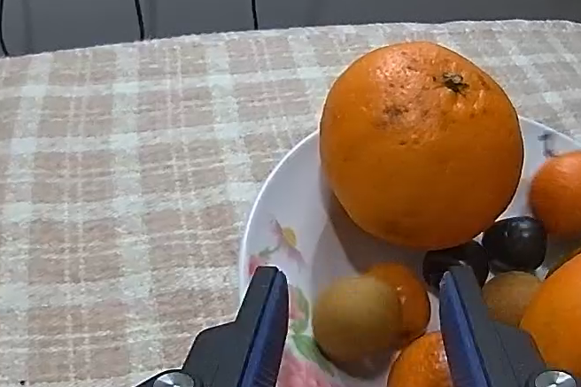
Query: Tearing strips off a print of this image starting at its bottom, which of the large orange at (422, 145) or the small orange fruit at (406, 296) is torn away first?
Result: the small orange fruit
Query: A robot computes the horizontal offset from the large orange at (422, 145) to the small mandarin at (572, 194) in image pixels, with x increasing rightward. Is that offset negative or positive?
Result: positive
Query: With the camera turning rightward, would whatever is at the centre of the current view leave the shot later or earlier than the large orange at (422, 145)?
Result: earlier
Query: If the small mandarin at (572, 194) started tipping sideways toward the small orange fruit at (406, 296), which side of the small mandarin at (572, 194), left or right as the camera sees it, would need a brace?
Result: left
